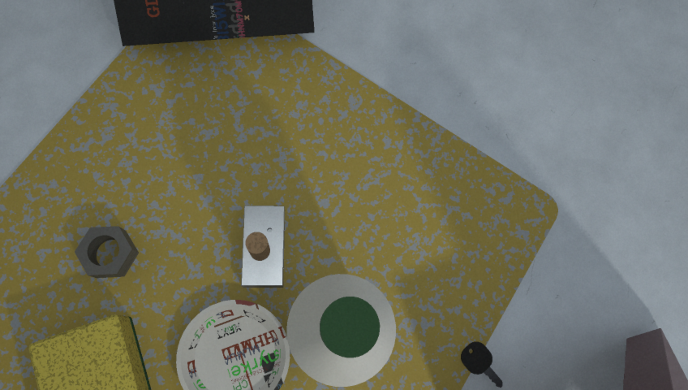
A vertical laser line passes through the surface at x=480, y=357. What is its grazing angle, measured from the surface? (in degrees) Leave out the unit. 90
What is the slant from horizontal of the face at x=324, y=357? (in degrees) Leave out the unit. 62
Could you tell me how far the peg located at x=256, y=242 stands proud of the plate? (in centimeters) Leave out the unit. 3.8
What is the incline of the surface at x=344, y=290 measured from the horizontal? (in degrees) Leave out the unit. 62
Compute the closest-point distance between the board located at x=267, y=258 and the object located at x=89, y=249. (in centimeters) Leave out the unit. 8.7
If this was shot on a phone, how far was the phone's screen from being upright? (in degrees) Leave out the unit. 74
